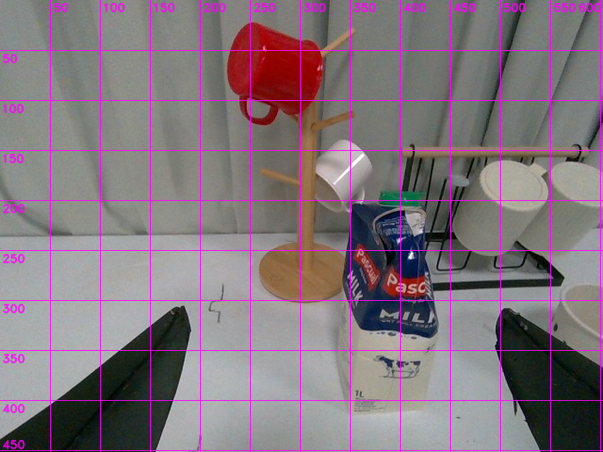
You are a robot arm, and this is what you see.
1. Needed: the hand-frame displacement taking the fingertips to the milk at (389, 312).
right 5.5 cm, down 11.6 cm, forward 12.8 cm
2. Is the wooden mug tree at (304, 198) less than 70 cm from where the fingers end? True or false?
true
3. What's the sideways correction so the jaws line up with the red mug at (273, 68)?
left 3.3 cm
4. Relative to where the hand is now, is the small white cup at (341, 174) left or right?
right
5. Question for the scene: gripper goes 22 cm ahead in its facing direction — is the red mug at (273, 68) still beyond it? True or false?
true
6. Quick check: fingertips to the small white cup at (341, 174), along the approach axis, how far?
34.8 cm
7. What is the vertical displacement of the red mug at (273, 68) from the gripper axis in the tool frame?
up 2.8 cm
